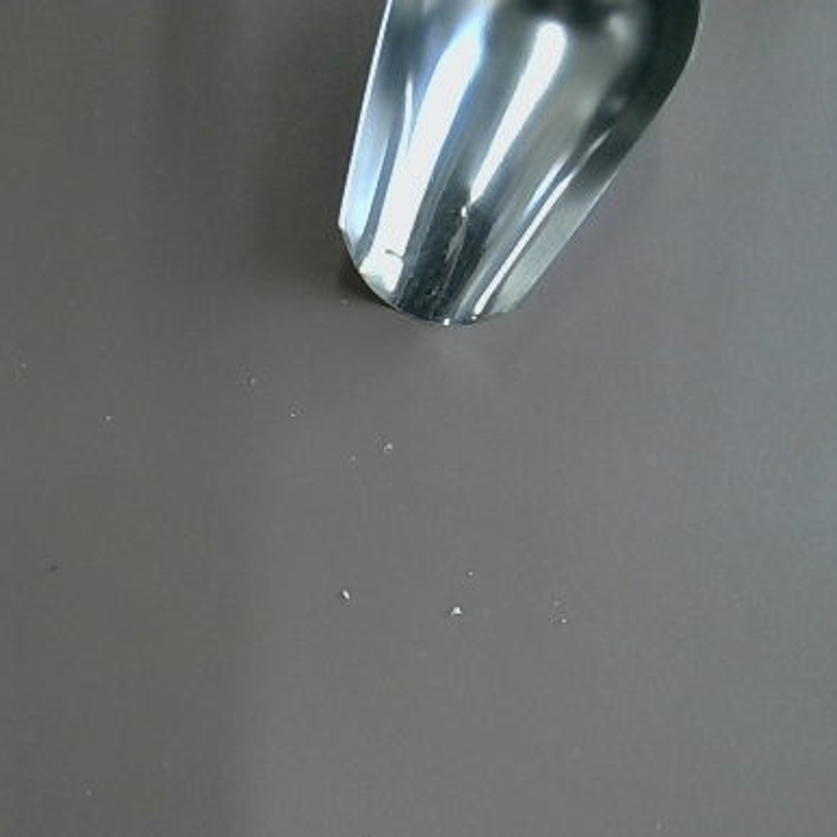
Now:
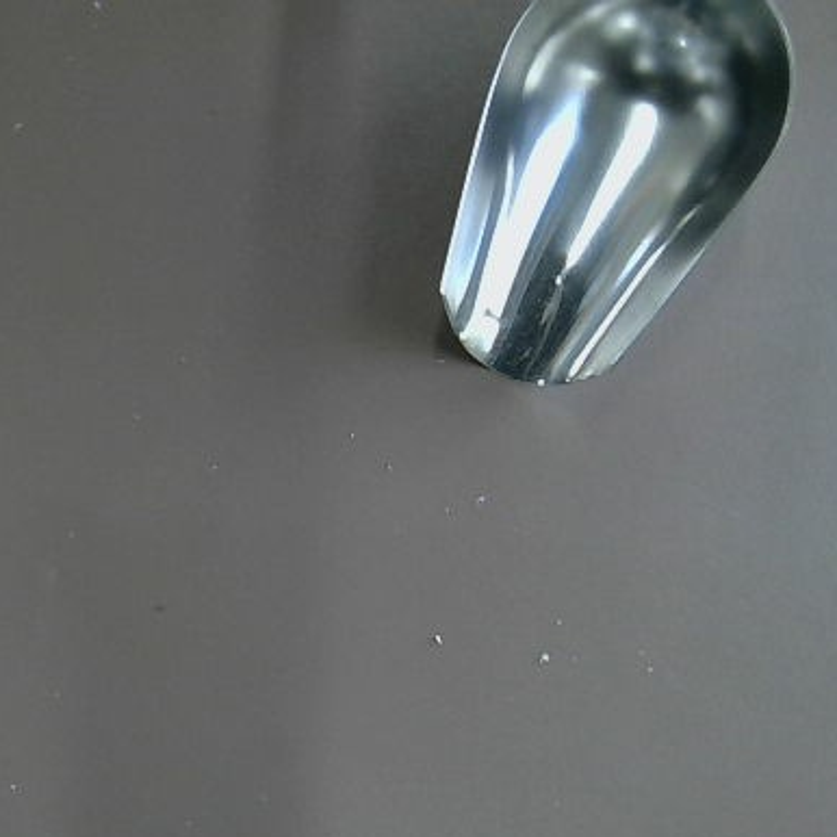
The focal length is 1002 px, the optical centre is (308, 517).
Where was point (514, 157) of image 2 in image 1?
[414, 81]
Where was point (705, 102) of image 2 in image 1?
[615, 20]
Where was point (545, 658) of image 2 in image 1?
[457, 611]
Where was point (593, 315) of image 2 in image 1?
[499, 249]
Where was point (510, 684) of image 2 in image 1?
[421, 638]
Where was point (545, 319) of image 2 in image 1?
[450, 255]
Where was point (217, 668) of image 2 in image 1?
[115, 630]
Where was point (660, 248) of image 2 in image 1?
[568, 176]
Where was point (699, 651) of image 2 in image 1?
[614, 600]
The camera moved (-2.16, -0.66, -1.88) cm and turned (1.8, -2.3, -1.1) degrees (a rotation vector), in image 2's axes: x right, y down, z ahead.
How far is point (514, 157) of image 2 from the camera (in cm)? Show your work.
Same point in image 1: (414, 81)
Lens distortion: small
Without the rotation = (414, 81) rotated by (-1.8, 2.3, 1.1) degrees = (461, 118)
Parallax in x = 461 − 514 = -53 px
Pixels from centre = 461 − 308 = 153 px
Depth = (focal length × move right − pixels from centre × move ahead) / parallax = (1002 × (-2.16) − 153 × (-1.88)) / (-53) = (-2164.32 − (-287.64)) / (-53) = -1876.68 / (-53) = 35.4 cm
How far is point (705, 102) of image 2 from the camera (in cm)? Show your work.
Same point in image 1: (615, 20)
Lens distortion: small
Without the rotation = (615, 20) rotated by (-1.8, 2.3, 1.1) degrees = (664, 59)
Parallax in y = 59 − 102 = -43 px
Pixels from centre = 59 − 517 = -458 px
Depth = (focal length × move down − pixels from centre × move ahead) / parallax = (1002 × (-0.66) − (-458) × (-1.88)) / (-43) = (-661.32 − 861.04) / (-43) = -1522.36 / (-43) = 35.4 cm
